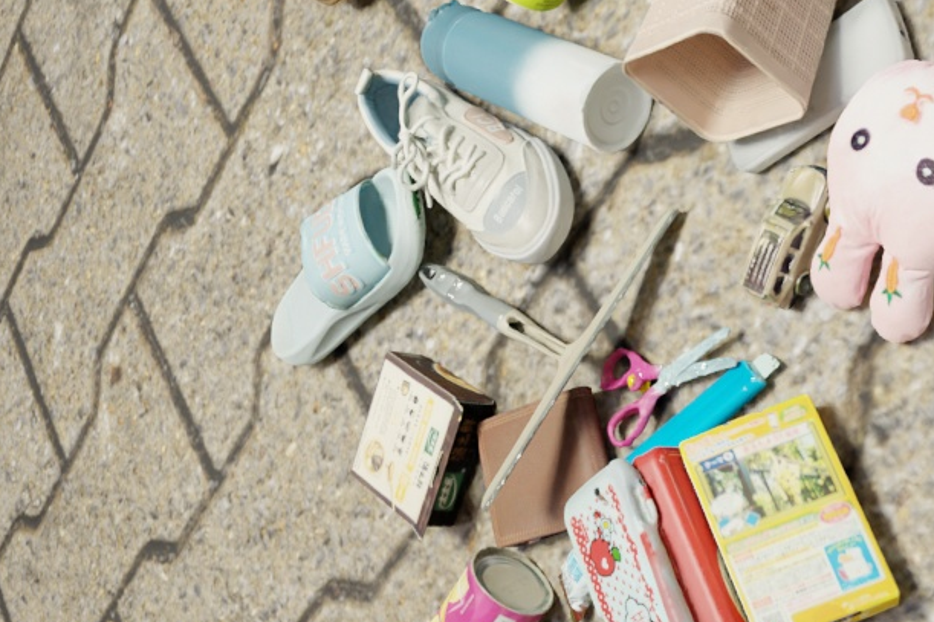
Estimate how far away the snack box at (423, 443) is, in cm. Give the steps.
Edge pixels: (444, 367), (397, 513)
Physical span parallel to the image plane ≈ 12.3 cm
Span in the image = √((444 − 397)² + (513 − 367)²) = 153 px
Focal length ≈ 1400 px
Distance = focal length × physical span / span in the image = 1400 × 12.3 / 153 = 112.5 cm
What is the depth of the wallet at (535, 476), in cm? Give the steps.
Edge pixels: (532, 403), (558, 534)
Physical span parallel to the image plane ≈ 9.9 cm
Span in the image = √((558 − 532)² + (534 − 403)²) = 134 px
Distance = focal length × physical span / span in the image = 1400 × 9.9 / 134 = 103.4 cm
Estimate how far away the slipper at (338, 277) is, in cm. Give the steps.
Edge pixels: (270, 332), (422, 197)
Physical span parallel to the image plane ≈ 17.4 cm
Span in the image = √((422 − 270)² + (332 − 197)²) = 203 px
Distance = focal length × physical span / span in the image = 1400 × 17.4 / 203 = 120.0 cm
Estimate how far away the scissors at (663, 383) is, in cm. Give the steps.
Edge pixels: (606, 430), (733, 330)
Physical span parallel to the image plane ≈ 11.0 cm
Span in the image = √((733 − 606)² + (430 − 330)²) = 162 px
Distance = focal length × physical span / span in the image = 1400 × 11.0 / 162 = 95.1 cm
